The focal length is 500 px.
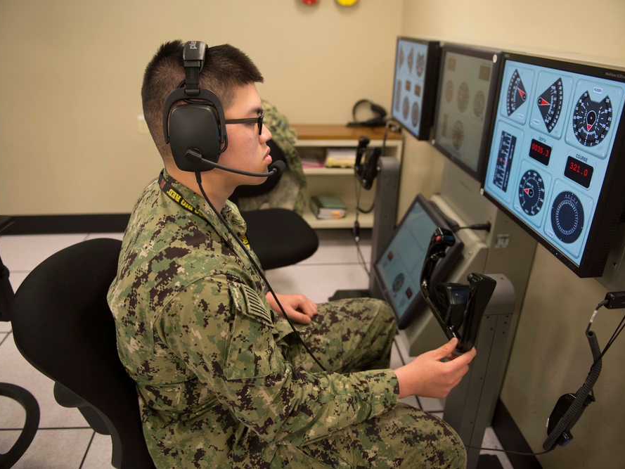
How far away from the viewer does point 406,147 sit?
302cm

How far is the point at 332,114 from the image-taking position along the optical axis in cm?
321

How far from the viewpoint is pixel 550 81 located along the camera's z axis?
111cm

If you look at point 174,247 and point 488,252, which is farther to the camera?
point 488,252

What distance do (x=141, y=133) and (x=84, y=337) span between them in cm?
239

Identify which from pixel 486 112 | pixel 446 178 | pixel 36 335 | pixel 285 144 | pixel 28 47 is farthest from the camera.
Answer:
pixel 28 47

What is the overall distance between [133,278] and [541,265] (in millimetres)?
1189

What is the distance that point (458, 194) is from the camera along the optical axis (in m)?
1.84

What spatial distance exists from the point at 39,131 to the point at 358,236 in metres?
2.08

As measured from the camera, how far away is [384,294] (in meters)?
2.09

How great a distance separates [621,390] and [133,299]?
114 cm

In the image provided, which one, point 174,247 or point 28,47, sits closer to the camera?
point 174,247

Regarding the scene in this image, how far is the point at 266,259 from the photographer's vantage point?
2.00m

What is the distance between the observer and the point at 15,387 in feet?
6.03

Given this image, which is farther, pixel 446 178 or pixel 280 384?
pixel 446 178

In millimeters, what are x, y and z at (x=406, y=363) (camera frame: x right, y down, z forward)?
(398, 548, 2118)

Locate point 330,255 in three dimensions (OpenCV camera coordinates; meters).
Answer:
(0.11, 0.13, 3.09)

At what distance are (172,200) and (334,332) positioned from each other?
23.9 inches

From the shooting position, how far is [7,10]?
280 cm

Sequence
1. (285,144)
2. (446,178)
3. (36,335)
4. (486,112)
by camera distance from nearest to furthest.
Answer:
(36,335) → (486,112) → (446,178) → (285,144)

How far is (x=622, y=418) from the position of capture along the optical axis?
3.94ft

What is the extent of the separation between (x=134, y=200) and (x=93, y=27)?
3.49 feet

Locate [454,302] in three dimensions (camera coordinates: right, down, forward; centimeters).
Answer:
(30, 14, 104)
